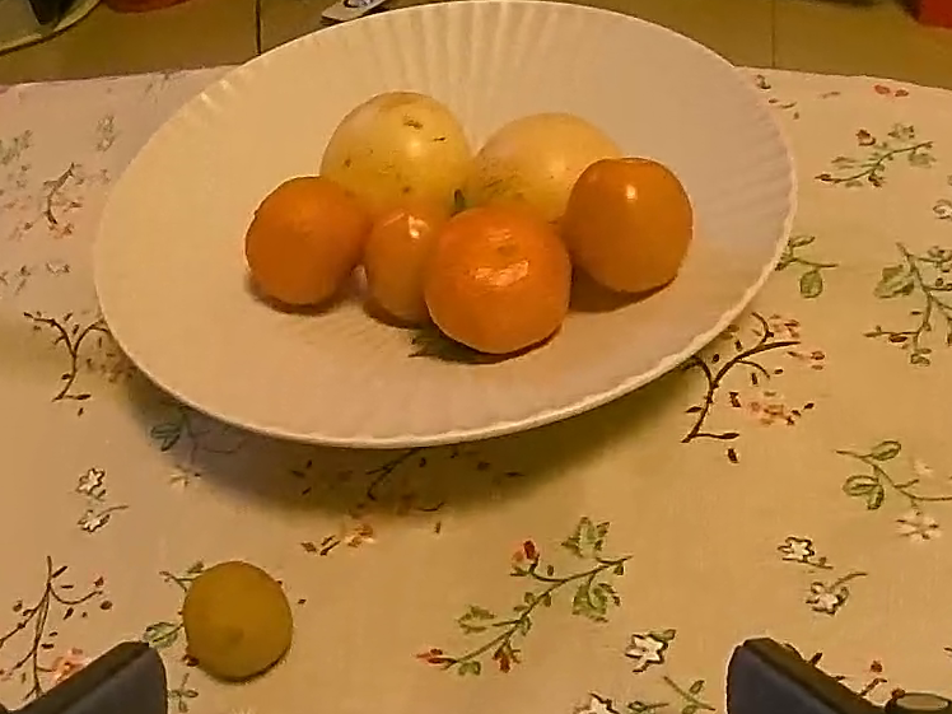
Depth to the white ribbed plate, please.
1) 39 centimeters
2) 27 centimeters
2)
I'm wondering whether the small brownish-yellow fruit is less wide than 1 centimeter.
1) Yes
2) No
2)
What is the distance between the white ribbed plate at (199, 297) and the small brownish-yellow fruit at (234, 617), measured point to point?
1) 22 centimeters
2) 10 centimeters
3) 5 centimeters
2)
